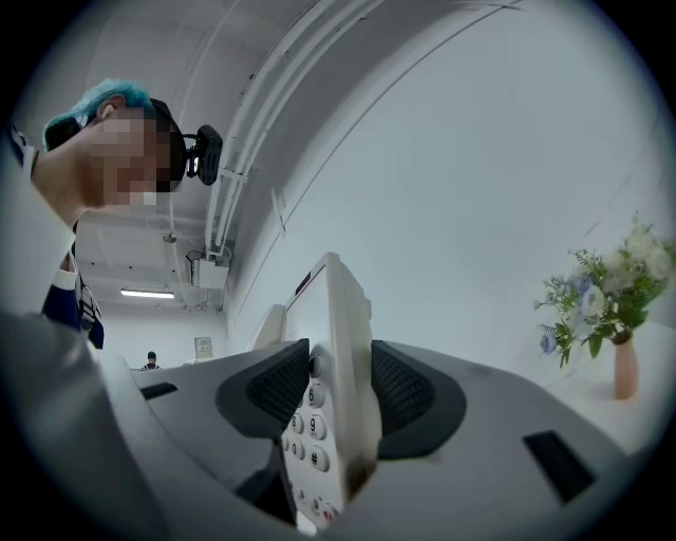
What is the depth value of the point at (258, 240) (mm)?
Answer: 1906 millimetres.
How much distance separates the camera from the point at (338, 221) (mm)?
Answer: 811 millimetres.
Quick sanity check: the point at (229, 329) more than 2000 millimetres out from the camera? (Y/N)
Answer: Y.
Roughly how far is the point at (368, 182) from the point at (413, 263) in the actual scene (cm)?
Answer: 43.0 centimetres.
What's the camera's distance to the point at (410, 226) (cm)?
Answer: 52.9 centimetres.
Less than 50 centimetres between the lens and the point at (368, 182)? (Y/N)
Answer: N.
